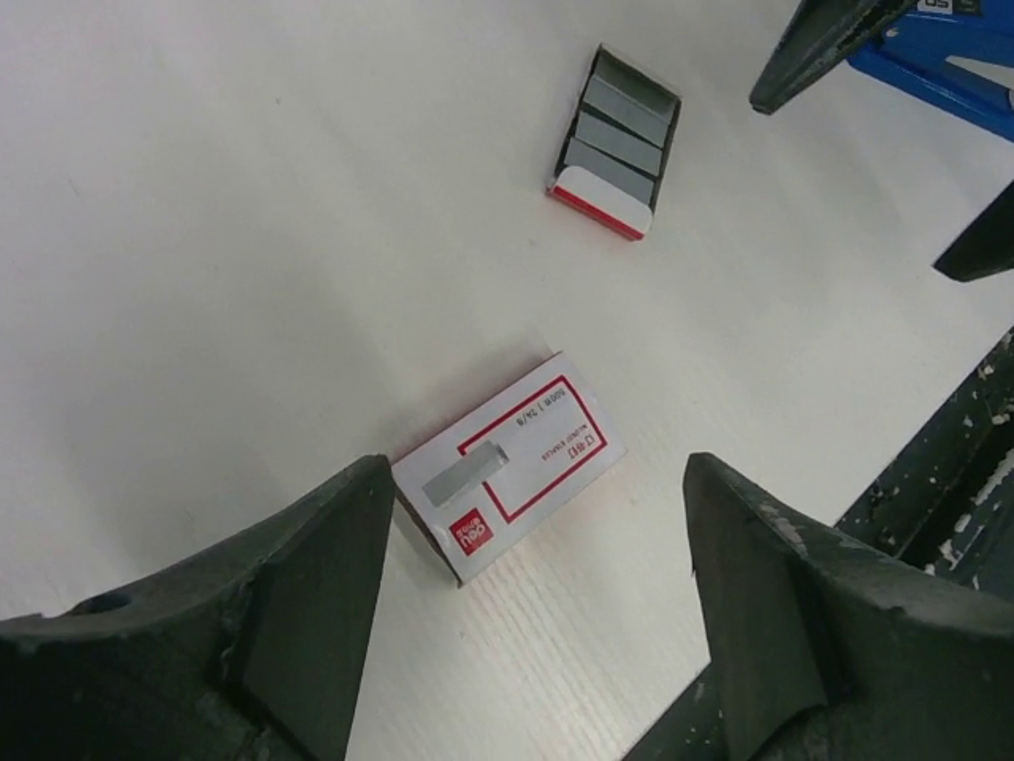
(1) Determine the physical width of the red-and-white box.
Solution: 38 millimeters.
